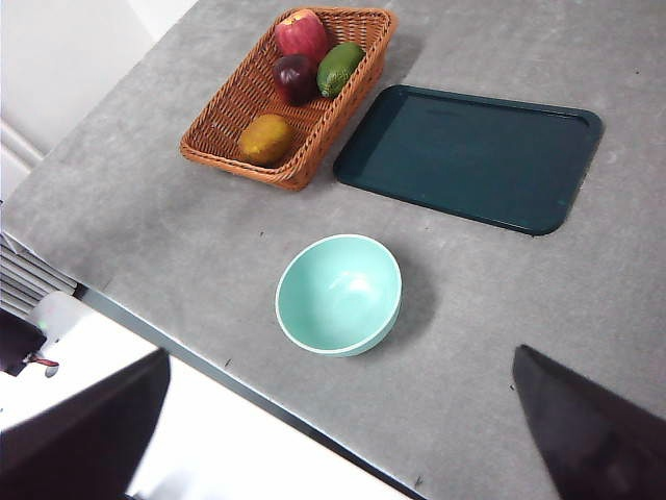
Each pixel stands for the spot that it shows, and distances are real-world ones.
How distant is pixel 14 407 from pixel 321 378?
0.364 meters

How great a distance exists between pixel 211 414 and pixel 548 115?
1.556ft

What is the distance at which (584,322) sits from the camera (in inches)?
15.73

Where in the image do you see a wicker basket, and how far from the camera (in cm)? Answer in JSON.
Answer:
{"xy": [224, 125], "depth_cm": 63.5}

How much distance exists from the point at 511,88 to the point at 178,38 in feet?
2.035

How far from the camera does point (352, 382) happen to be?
433 millimetres

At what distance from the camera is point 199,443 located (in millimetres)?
446

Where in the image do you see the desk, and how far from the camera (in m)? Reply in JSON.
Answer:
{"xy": [178, 223], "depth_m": 0.611}

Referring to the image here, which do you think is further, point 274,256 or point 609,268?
point 274,256

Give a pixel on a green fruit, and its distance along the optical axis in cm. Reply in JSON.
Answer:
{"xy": [340, 68], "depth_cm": 58.6}

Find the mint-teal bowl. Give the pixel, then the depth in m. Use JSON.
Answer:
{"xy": [338, 295], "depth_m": 0.477}

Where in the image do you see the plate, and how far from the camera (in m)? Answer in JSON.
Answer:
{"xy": [468, 156], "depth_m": 0.524}

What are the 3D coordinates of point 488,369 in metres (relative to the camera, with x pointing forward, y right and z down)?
(0.403, 0.126, 0.103)

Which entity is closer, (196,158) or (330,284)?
(330,284)

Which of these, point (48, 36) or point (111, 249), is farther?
point (48, 36)

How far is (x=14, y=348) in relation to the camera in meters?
0.533

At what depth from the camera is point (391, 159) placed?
556 mm

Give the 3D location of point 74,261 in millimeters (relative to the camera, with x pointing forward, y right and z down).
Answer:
(631, -357, 18)

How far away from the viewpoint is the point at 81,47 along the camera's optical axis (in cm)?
135.0

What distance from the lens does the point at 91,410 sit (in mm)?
90

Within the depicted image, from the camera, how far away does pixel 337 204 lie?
55.0 cm

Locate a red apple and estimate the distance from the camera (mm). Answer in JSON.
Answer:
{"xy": [303, 34], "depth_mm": 624}

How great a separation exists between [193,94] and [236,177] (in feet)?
0.739
